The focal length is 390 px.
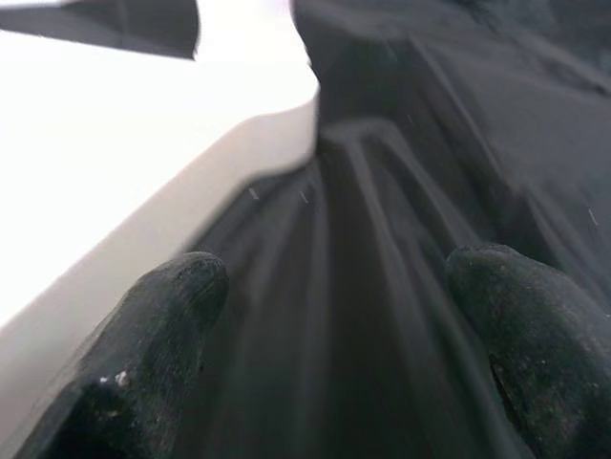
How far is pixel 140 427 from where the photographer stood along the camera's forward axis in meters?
0.057

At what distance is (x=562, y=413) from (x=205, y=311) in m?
0.067

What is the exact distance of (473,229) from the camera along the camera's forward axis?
0.540ft

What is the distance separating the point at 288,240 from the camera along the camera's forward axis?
0.570 feet

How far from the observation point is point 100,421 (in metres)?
0.053

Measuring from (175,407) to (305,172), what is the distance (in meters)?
0.163

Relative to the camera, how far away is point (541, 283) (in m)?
0.071

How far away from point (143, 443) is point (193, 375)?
0.066 feet

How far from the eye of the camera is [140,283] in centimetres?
7.7

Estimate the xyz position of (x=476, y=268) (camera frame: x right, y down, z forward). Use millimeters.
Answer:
(38, 10, 86)

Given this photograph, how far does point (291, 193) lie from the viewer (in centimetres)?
19.9

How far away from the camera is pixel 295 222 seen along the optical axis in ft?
0.607

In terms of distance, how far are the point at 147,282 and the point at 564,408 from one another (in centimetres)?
7.4

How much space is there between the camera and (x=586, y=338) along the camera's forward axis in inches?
2.34

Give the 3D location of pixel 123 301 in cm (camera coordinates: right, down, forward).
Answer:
(-3.4, 1.4, 7.2)

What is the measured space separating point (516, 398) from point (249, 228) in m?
0.119

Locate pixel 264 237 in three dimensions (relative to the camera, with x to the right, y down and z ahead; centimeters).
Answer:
(-1.8, 0.6, 17.4)

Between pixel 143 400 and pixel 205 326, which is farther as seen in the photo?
pixel 205 326

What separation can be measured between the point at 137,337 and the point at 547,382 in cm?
6.6
